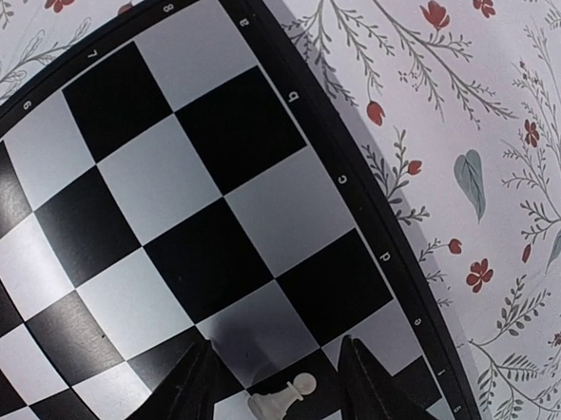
Q1. The chessboard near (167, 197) on the left side of the tool? Return a boolean.
A1. true

Q2. Alignment to the white pawn near (273, 406), two components please: lateral and vertical. Reply in plain English.
A2. 0.1 centimeters to the left and 2.7 centimeters down in the gripper frame.

Q3. Tell me the up/down offset of the chessboard relative to the end effector's line of sight in the wrist image. Tell me briefly.
A3. Nudge it 4.3 centimeters up.

Q4. How far ahead, along the approach direction, is the chessboard from the gripper fingers? Tell me briefly.
A4. Close to 2.7 centimeters.

